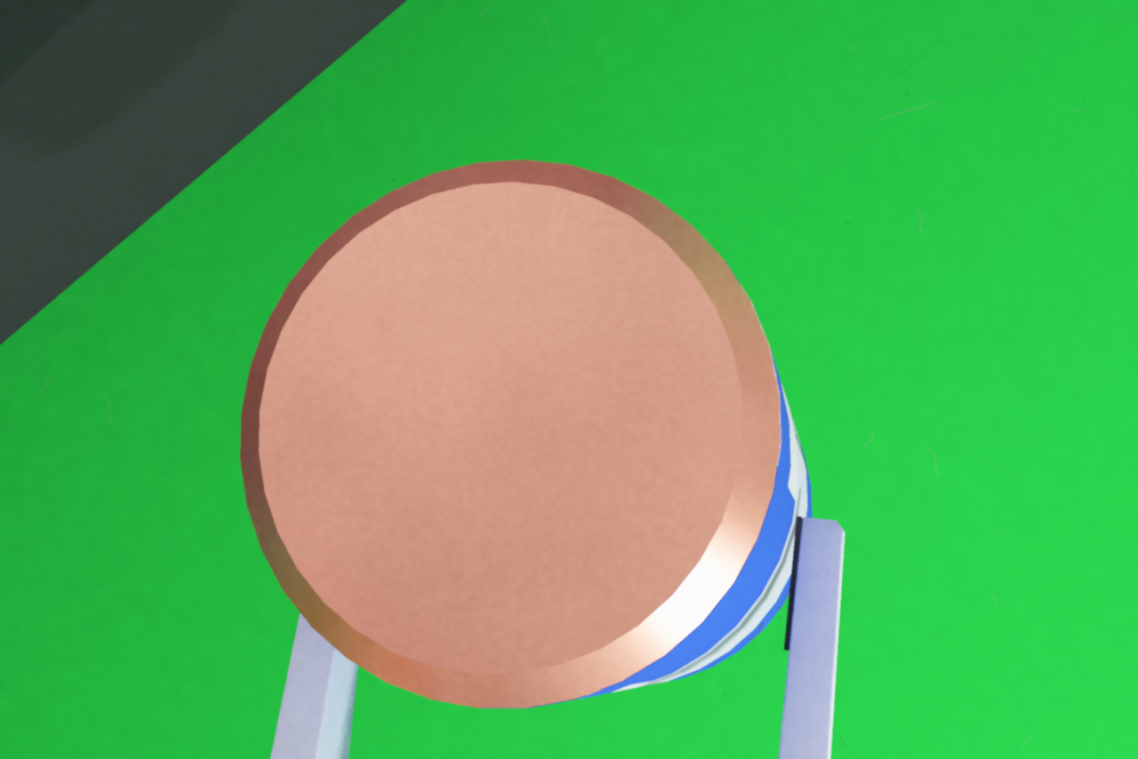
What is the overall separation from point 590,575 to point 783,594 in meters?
0.10

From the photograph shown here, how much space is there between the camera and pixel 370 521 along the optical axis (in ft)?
0.60

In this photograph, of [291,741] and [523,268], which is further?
[291,741]

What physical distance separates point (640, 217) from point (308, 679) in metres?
0.10

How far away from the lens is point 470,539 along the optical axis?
0.596 ft

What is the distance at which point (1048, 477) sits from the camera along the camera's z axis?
47.6 cm

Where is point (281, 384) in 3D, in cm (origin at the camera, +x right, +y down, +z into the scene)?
(-3.5, 0.1, 18.9)

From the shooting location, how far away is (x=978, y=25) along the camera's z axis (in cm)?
48.9

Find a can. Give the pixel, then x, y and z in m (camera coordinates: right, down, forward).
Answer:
(523, 442), at (-0.005, 0.007, 0.182)

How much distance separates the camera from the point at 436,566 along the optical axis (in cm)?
18.2

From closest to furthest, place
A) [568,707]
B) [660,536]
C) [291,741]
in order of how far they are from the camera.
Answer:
1. [660,536]
2. [291,741]
3. [568,707]

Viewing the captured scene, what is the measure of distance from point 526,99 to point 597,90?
2.2 centimetres

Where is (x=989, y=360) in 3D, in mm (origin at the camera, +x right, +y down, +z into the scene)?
(128, -6, 479)

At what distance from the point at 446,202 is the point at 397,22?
0.32 metres

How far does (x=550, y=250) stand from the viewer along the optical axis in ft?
0.61

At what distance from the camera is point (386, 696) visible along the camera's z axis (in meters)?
0.47

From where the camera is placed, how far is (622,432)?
0.592ft

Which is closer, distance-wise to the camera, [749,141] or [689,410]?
[689,410]
